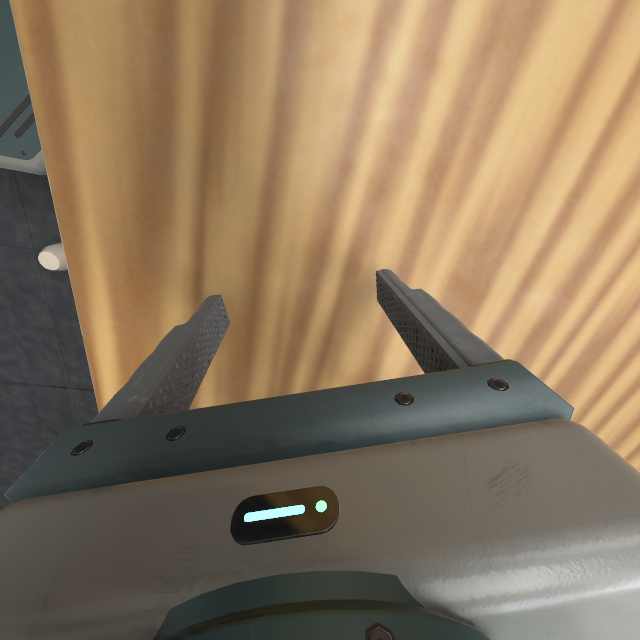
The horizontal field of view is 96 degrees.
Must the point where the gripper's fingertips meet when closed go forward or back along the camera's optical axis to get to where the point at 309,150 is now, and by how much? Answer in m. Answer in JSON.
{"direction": "back", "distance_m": 0.020}

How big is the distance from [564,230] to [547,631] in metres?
0.27

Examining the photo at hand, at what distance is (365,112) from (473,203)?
0.10 meters

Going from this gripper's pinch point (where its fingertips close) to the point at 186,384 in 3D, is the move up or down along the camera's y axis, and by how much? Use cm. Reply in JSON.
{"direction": "down", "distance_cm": 4.7}

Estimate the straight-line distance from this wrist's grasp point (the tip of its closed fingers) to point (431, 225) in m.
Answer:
0.11

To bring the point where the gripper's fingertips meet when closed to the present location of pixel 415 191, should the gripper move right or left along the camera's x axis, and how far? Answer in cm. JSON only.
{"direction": "right", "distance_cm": 8.2}

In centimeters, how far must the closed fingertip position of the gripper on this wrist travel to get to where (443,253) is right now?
11.9

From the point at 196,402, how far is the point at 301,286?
0.518 ft

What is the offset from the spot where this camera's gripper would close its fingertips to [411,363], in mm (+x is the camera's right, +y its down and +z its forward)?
(102, 58, 65)

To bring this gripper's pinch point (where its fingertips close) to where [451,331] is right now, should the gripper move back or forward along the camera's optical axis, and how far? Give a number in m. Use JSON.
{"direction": "back", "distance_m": 0.091}

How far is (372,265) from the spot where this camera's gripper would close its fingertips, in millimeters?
64

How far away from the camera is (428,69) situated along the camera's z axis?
172mm

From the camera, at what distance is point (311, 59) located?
16.6 centimetres

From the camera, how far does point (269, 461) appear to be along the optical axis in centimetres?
6.3

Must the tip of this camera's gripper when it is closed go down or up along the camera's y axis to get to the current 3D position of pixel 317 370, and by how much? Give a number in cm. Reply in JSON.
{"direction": "down", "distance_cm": 6.4}

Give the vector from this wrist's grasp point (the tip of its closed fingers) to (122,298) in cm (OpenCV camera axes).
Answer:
(-14.2, -0.1, 1.7)

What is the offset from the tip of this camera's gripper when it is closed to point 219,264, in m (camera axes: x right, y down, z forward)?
(-0.063, -0.026, 0.010)

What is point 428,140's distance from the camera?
0.19 metres

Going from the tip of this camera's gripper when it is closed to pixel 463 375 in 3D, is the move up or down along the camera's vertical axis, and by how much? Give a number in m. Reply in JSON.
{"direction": "down", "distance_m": 0.031}

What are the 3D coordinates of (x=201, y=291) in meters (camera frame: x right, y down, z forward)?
(-0.094, -0.023, 0.226)
